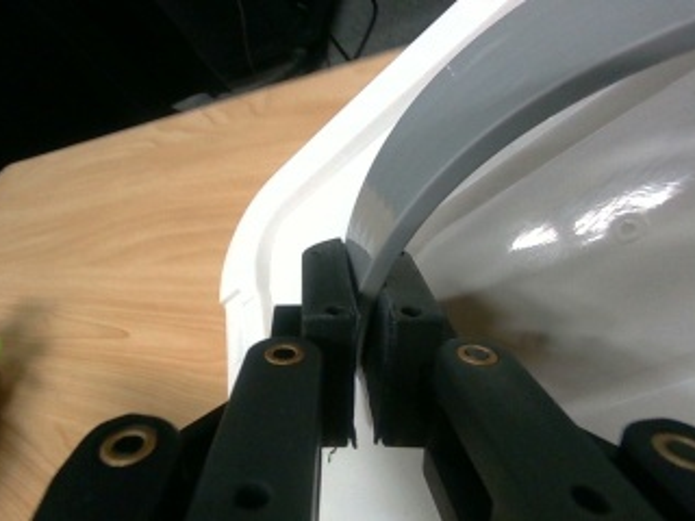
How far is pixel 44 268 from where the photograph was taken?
35.8 centimetres

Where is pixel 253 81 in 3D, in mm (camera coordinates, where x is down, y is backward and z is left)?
(-599, -1553, 318)

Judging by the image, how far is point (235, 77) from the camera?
1547 millimetres

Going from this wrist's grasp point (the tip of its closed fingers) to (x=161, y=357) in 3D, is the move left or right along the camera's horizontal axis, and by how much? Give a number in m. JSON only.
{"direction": "left", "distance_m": 0.096}

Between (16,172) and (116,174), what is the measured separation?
249mm

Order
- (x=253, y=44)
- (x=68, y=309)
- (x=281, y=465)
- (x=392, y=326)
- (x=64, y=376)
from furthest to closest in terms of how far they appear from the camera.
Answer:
(x=253, y=44), (x=68, y=309), (x=64, y=376), (x=392, y=326), (x=281, y=465)

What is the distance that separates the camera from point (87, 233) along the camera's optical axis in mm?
351

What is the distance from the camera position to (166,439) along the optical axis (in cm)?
5.6

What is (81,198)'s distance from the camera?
0.391m

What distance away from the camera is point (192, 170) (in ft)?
1.062

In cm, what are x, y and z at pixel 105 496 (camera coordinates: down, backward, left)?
(2.5, -4.8, 2.6)

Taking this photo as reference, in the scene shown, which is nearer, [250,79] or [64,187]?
[64,187]

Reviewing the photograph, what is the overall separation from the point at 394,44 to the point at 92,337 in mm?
1341

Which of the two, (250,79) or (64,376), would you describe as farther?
(250,79)

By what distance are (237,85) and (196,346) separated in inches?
59.29

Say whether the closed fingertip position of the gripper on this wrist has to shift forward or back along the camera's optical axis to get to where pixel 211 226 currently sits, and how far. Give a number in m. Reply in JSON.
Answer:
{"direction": "forward", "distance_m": 0.165}

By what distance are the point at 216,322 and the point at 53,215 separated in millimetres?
271

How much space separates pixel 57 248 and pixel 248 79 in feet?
4.366

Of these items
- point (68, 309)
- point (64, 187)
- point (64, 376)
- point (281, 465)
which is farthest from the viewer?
point (64, 187)

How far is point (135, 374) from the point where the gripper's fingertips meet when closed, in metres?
0.179

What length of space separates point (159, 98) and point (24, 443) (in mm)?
1371

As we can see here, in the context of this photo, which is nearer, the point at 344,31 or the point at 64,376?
the point at 64,376

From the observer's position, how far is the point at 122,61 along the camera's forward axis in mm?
1286

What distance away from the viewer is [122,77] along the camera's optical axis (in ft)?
4.203

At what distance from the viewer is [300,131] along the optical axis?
284 millimetres

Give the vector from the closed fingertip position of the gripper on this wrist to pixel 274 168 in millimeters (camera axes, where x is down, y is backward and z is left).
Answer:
(-61, -165, 42)

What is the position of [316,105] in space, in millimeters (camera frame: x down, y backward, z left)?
(-96, -291, 20)
